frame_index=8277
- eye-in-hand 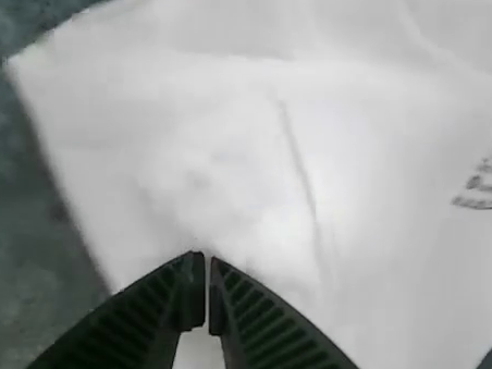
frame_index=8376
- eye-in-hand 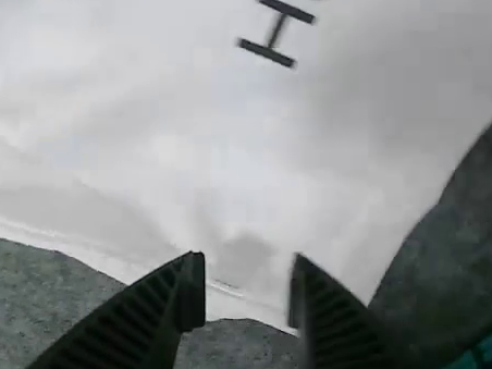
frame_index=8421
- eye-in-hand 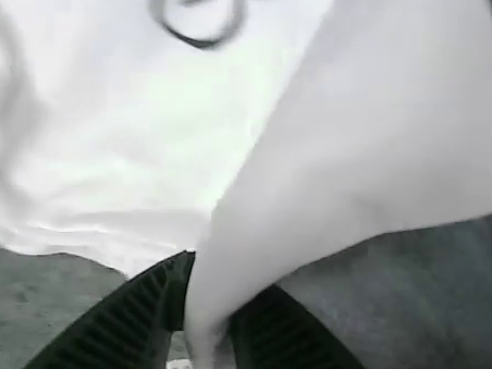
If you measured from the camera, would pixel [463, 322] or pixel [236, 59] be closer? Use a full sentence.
When pixel [463, 322] and pixel [236, 59] are compared by distance to the camera, the closer is pixel [236, 59].
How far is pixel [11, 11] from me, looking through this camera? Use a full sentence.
As far as I can tell, pixel [11, 11] is 0.160 m from the camera.
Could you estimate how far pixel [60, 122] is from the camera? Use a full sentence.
The distance between the camera and pixel [60, 122] comes out to 0.176 m.
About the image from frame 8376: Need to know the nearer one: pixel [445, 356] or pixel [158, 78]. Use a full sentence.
Weighing pixel [445, 356] against pixel [158, 78] for camera distance, the nearer is pixel [158, 78].
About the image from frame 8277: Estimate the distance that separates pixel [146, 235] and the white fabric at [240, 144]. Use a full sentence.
The distance from pixel [146, 235] to the white fabric at [240, 144] is 0.035 m.
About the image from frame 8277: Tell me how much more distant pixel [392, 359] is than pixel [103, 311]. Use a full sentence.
The camera's distance to pixel [392, 359] is greater than its distance to pixel [103, 311] by 0.043 m.
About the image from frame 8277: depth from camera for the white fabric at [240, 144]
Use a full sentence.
Looking through the camera, the white fabric at [240, 144] is about 0.123 m away.
